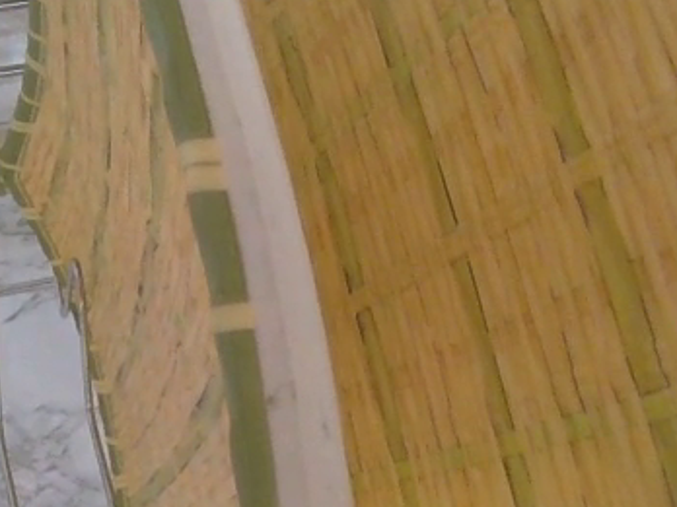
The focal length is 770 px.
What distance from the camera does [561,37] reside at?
0.457 ft

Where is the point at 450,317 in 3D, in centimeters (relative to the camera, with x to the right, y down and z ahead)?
(2.4, 1.4, 16.4)

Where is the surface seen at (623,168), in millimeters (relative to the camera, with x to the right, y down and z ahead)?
(46, -14, 129)

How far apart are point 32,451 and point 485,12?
21.9 centimetres

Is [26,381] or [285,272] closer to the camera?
[285,272]

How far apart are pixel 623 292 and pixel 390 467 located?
75 mm

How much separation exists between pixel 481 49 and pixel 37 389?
0.21 m

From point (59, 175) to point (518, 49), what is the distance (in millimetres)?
146

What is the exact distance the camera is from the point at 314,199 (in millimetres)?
202

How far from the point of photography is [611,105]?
131mm

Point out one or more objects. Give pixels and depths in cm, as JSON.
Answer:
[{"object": "striped yellow square plate", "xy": [263, 348], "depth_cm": 5.6}]

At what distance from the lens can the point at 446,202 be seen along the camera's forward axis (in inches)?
6.47

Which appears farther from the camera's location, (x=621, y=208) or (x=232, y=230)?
(x=621, y=208)

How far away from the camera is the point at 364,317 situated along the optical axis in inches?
7.37

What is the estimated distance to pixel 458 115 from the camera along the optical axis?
0.527ft

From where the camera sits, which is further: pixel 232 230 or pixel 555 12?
pixel 555 12

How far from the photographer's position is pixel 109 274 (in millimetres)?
223

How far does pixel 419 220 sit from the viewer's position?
17.1 centimetres
